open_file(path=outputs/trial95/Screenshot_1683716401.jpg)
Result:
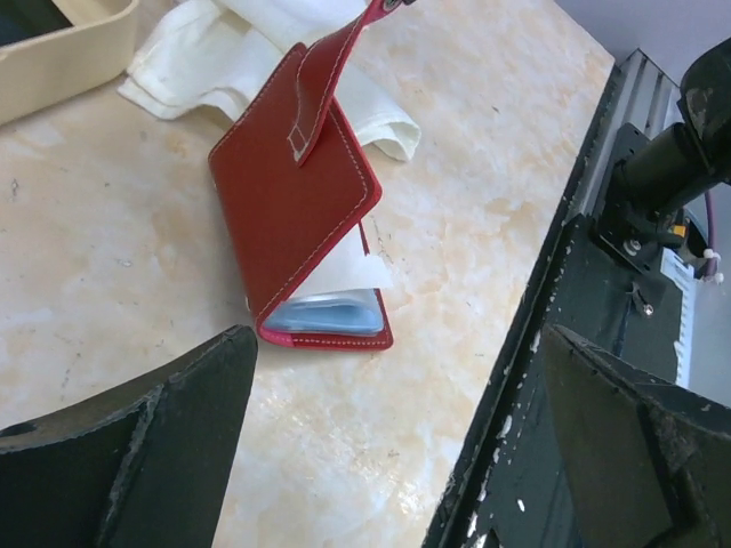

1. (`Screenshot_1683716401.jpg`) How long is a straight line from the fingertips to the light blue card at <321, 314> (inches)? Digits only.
2.9
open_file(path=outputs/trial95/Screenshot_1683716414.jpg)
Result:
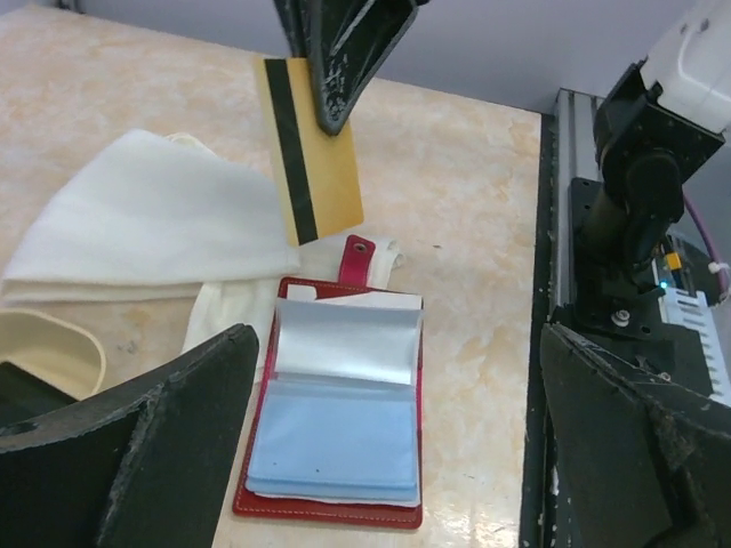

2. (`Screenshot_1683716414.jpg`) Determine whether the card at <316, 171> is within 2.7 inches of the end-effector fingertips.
no
